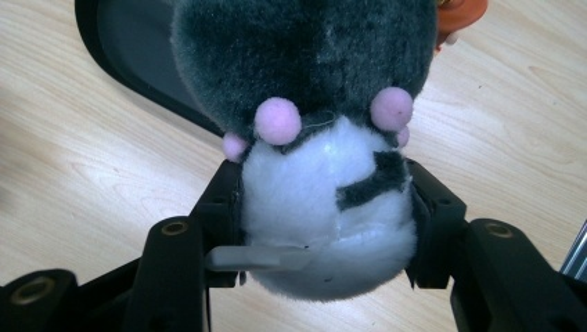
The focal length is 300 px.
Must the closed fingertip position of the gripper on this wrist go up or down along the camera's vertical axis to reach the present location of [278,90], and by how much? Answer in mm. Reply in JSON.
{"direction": "up", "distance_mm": 21}

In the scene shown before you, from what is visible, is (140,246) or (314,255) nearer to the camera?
(314,255)

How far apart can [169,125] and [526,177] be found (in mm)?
354

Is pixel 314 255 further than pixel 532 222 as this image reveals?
No

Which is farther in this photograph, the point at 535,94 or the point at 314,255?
the point at 535,94

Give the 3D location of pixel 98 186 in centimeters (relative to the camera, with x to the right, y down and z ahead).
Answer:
(-18.9, 2.0, 29.1)

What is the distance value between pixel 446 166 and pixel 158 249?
0.293m

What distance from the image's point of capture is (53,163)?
29.0cm

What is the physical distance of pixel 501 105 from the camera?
29.3 cm

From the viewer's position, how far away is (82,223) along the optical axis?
0.960ft

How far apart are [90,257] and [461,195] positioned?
14.58 inches

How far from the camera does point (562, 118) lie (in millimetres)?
294

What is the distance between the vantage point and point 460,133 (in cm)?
29.3

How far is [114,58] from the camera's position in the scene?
28.4 centimetres

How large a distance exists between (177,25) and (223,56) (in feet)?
0.044

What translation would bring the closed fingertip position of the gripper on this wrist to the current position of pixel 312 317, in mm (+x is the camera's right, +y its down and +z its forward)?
(10, 144, 185)

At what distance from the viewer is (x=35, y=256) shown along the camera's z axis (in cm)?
29.3

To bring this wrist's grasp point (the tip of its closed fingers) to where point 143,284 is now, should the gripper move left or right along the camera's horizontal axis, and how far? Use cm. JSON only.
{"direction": "left", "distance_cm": 3.6}

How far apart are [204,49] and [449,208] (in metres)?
0.065

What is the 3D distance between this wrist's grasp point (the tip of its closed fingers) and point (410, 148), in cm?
21.1

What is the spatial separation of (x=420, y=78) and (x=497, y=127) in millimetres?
289

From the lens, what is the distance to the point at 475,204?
0.971 ft

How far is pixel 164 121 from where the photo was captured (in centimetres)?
28.9

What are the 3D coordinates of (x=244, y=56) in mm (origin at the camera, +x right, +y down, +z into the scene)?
(-9, -21, 57)

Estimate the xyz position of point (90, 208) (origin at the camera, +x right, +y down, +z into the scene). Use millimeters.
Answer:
(-198, 42, 292)
